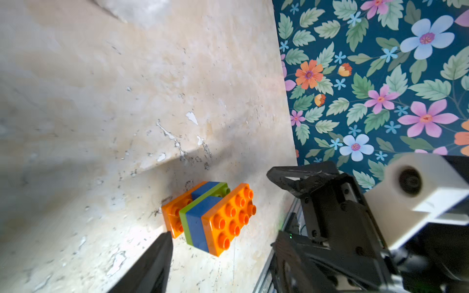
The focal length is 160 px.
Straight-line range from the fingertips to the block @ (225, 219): four centimetres.
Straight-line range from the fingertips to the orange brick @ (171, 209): nine centimetres.
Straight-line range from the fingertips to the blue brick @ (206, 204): six centimetres.
